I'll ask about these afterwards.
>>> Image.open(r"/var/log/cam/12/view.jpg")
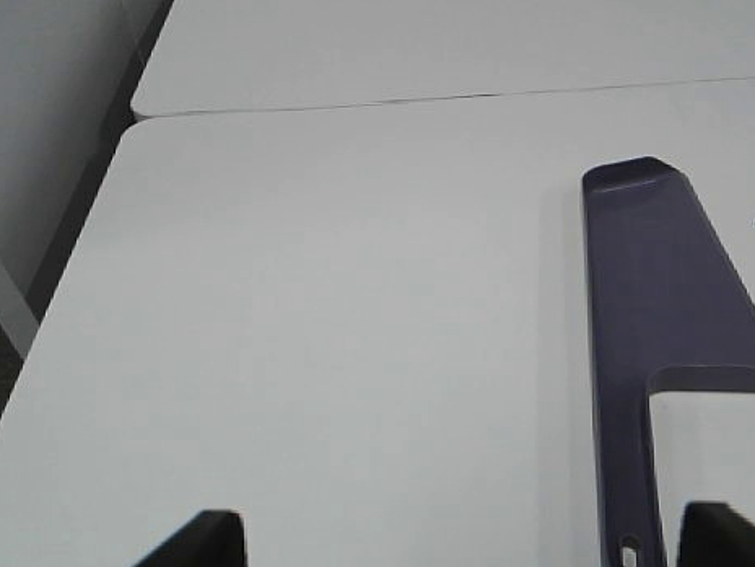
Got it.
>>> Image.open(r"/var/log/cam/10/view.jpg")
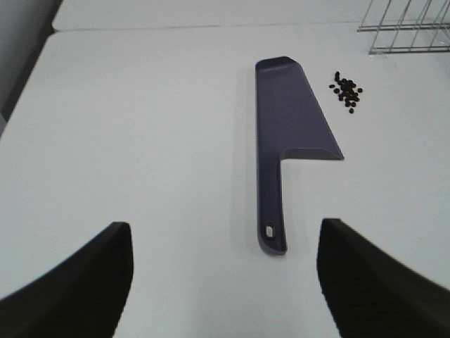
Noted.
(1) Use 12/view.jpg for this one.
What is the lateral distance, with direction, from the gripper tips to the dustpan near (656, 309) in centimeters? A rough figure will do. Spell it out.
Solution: Right by twelve centimetres.
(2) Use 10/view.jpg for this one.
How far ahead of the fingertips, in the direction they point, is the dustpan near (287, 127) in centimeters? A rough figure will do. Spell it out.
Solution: Thirty-four centimetres.
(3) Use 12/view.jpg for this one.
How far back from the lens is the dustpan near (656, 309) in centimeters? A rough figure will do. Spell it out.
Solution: Forty-seven centimetres.
